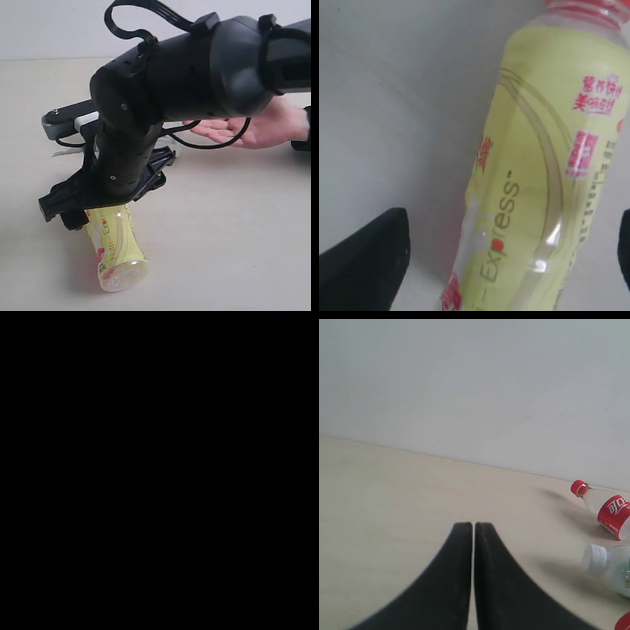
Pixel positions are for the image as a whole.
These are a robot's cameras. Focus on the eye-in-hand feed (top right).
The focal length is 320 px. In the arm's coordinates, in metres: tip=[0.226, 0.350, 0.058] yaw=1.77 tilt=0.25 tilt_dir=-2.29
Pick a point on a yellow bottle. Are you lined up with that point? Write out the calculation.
Yellow bottle: pixel (547, 168)
Where the gripper would land: (521, 217)
Offset right in the image ≈ 0.009 m
Offset up in the image ≈ 0.021 m
Image right, in the arm's axes = (cos(yaw), sin(yaw)) = (cos(1.77), sin(1.77)) = (-0.198, 0.980)
Image up, in the arm's axes = (-sin(yaw), cos(yaw)) = (-0.980, -0.198)
Move = offset right · image right + offset up · image up = 0.009 · (-0.198, 0.980) + 0.021 · (-0.980, -0.198) = (-0.022, 0.005) m
Target = tip + move = (0.226, 0.350) + (-0.022, 0.005) = (0.204, 0.355) m
Length of the move = √((-0.022)² + 0.005²) = 0.023 m
Lined up (within 0.02 m)? 0.023 ≥ 0.02, so no
